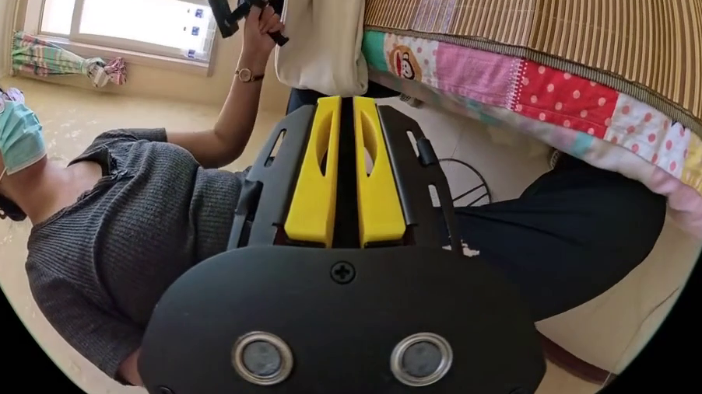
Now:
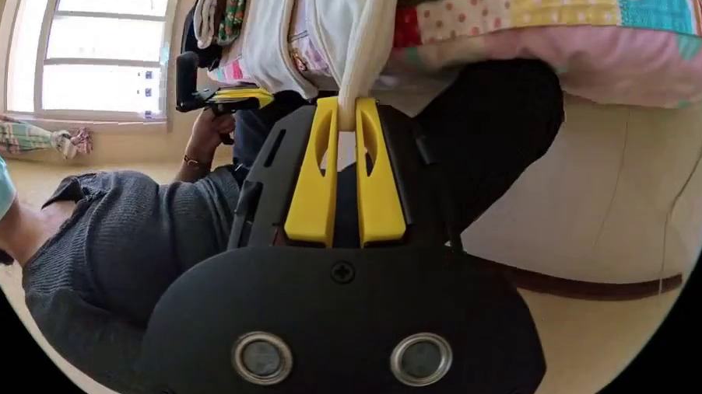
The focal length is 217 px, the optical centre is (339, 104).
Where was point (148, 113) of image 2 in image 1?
[191, 52]
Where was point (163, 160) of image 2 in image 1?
[200, 103]
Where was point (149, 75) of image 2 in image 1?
[199, 14]
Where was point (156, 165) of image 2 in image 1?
[192, 107]
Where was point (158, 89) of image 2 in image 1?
[206, 30]
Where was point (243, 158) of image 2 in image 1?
hidden
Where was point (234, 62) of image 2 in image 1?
hidden
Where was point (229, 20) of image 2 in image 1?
out of view
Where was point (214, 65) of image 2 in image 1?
hidden
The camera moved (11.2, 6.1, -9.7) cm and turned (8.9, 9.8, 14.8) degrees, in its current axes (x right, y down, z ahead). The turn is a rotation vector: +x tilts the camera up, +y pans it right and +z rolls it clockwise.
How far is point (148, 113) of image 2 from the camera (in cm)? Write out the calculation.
In image 1: (191, 52)
Lens distortion: too large to triangulate
Estimated depth: about 127.6 cm
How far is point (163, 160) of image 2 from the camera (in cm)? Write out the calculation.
In image 1: (200, 103)
Lens distortion: too large to triangulate
Estimated depth: about 133.1 cm
